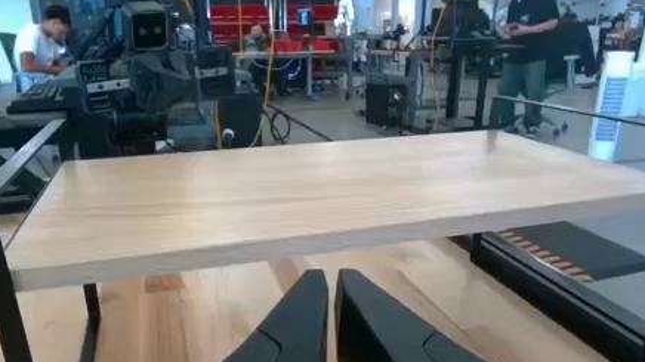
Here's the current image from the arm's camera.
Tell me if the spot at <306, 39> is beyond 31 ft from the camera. No.
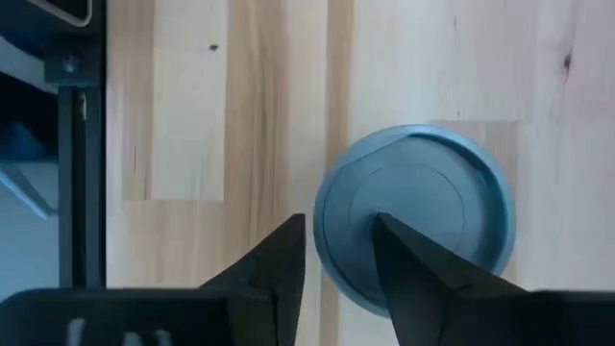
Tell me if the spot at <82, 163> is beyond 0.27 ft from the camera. Yes.
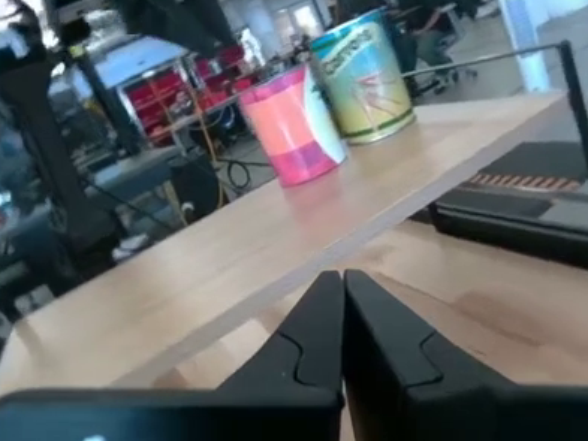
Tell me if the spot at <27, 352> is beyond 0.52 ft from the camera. Yes.
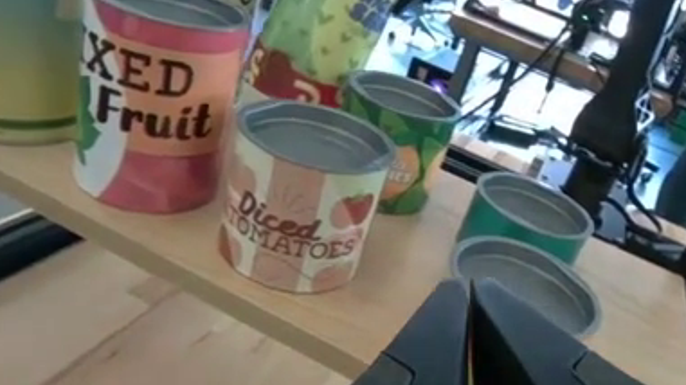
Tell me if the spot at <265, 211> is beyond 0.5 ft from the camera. Yes.
